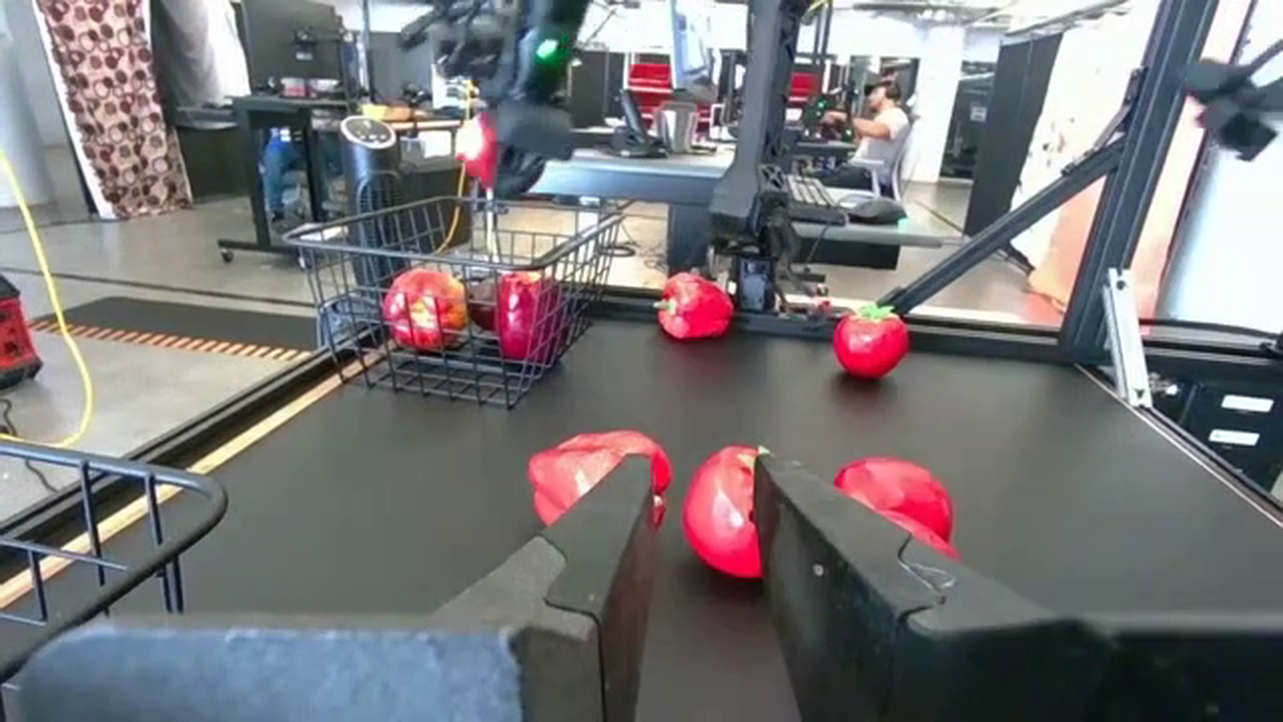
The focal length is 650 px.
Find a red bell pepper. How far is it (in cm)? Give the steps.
Position in the image: (696, 309)
Edge pixels: (656, 305), (732, 305)
Apparent size = 732 − 656 = 76 px
Real size ≈ 8.3 cm
Distance = focal length × real size / apparent size = 650 × 8.3 / 76 = 71.0 cm
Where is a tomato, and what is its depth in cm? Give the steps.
Position in the image: (871, 337)
Edge pixels: (844, 367), (896, 315)
Apparent size = √((896 − 844)² + (367 − 315)²) = 74 px
Real size ≈ 6.9 cm
Distance = focal length × real size / apparent size = 650 × 6.9 / 74 = 60.6 cm
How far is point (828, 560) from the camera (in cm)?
7.2
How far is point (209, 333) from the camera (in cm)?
303.0
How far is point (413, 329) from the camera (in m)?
0.587
